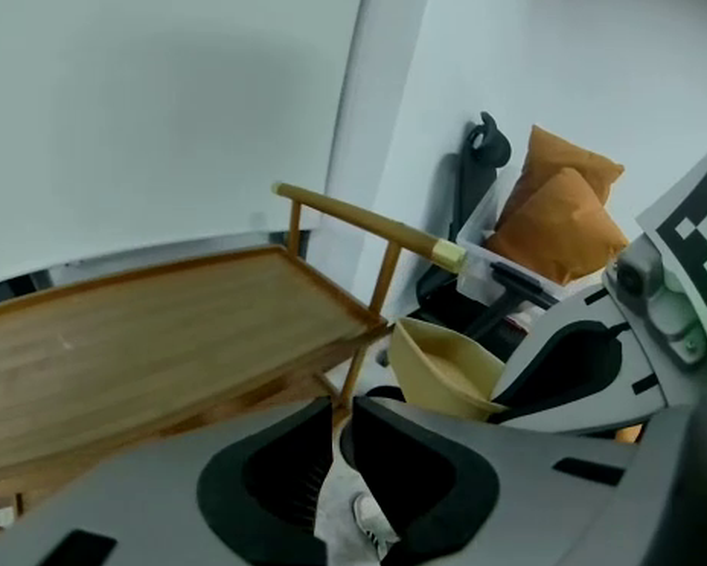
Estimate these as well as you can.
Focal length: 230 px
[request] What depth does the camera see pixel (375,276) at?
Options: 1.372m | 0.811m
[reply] 0.811m
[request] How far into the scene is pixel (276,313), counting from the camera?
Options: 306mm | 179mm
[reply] 306mm
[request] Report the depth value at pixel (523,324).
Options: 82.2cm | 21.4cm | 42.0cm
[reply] 82.2cm
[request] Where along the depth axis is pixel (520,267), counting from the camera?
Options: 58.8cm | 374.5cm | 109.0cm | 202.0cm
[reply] 58.8cm
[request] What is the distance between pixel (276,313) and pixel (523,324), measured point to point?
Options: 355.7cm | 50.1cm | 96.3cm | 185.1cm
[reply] 96.3cm
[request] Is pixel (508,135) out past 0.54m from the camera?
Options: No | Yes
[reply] Yes
